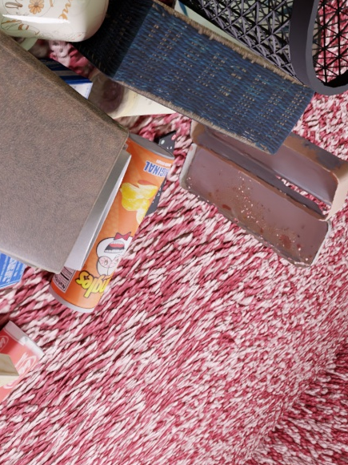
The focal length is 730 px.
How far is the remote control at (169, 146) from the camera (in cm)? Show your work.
Opposite edges: (163, 134), (155, 210)
Actual size across the view ~ 9.7 cm
Size in the image = sqrt((163 - 155)**2 + (210 - 134)**2) = 76 px
Distance from the camera = focal length * actual size / size in the image = 730 * 9.7 / 76 = 93.2 cm
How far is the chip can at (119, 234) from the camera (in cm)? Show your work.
Opposite edges: (155, 143), (67, 306)
Actual size across the view ~ 21.8 cm
Size in the image = sqrt((155 - 67)**2 + (306 - 143)**2) = 185 px
Distance from the camera = focal length * actual size / size in the image = 730 * 21.8 / 185 = 86.0 cm
